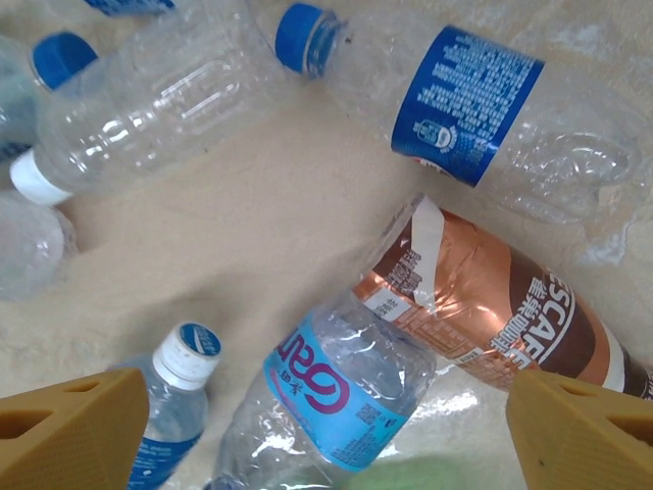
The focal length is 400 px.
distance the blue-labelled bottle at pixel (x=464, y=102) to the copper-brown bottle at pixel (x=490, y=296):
74mm
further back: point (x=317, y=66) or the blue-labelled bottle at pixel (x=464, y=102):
point (x=317, y=66)
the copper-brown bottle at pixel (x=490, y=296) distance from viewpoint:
150mm
